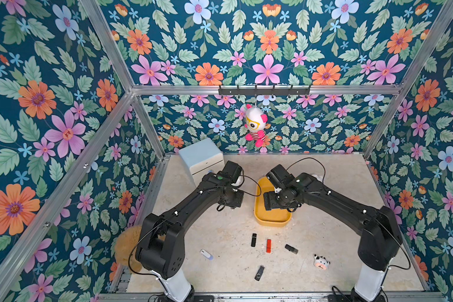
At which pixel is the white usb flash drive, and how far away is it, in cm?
(204, 252), 87.2 cm
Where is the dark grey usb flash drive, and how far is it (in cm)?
(289, 247), 88.6 cm
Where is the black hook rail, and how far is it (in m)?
(238, 91), 0.936 m
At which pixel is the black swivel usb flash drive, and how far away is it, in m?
(258, 276), 0.813 m
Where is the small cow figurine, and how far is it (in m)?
(321, 263), 0.826 m
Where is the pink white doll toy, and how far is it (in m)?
(256, 121), 0.991 m
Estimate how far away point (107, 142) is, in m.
0.842
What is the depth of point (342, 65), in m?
0.886
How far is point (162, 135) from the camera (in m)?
1.179
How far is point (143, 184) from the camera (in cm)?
110.0
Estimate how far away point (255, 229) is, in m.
0.943
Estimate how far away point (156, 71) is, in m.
0.897
